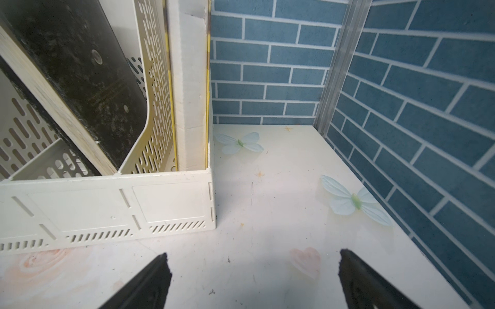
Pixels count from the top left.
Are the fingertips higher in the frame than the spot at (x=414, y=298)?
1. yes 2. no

1.

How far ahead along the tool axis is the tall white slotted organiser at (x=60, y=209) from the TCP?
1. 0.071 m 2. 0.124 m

1.

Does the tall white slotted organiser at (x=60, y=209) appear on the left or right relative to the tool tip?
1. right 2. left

2.

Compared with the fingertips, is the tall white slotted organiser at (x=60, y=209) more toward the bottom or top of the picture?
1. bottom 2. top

2.

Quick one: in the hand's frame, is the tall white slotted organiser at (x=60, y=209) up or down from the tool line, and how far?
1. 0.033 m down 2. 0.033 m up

1.

